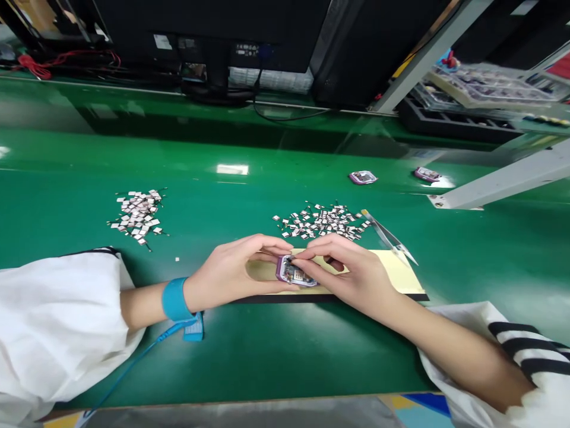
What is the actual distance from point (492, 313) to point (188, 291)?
30.7cm

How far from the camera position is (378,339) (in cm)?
22.2

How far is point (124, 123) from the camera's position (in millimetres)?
534

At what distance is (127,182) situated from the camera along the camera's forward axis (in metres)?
0.582

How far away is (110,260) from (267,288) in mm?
162

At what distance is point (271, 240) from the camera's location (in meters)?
0.178

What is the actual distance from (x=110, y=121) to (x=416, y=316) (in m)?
0.935

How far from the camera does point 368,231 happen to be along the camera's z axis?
12.53 inches

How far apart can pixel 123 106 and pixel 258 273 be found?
2.530 feet

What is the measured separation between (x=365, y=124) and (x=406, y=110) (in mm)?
97

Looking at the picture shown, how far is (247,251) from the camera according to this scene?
0.533 feet

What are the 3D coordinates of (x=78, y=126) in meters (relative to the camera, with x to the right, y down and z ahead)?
(-0.690, -0.389, 0.502)

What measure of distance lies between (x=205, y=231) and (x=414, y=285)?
300 millimetres

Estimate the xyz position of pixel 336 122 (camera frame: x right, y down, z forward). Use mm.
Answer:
(143, -362, 601)

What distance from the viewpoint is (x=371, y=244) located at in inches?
12.01

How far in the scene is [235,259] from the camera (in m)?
0.156

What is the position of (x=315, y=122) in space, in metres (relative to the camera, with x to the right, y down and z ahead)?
(0.075, -0.331, 0.537)

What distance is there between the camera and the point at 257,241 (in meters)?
0.170
